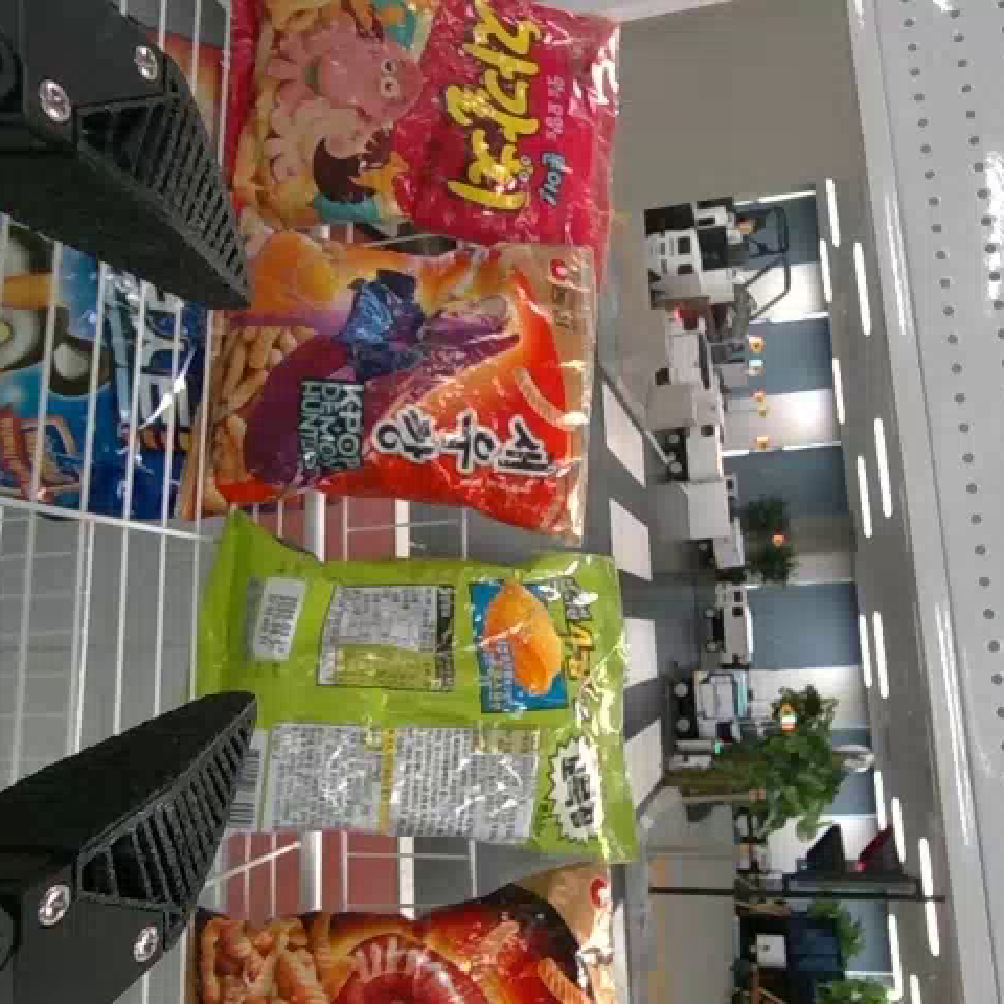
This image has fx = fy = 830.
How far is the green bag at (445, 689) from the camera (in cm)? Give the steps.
Real size ≈ 21.8 cm
Opposite edges: (200, 668), (622, 705)
Size in pixels = √((622 − 200)² + (705 − 668)²) = 424 px
Distance = focal length × real size / size in pixels = 830 × 21.8 / 424 = 42.7 cm
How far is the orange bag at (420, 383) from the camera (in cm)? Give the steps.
Real size ≈ 20.7 cm
Opposite edges: (214, 370), (589, 395)
Size in pixels = √((589 − 214)² + (395 − 370)²) = 376 px
Distance = focal length × real size / size in pixels = 830 × 20.7 / 376 = 45.7 cm
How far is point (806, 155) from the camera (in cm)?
218.6
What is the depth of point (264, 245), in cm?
44.5
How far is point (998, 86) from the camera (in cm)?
44.7
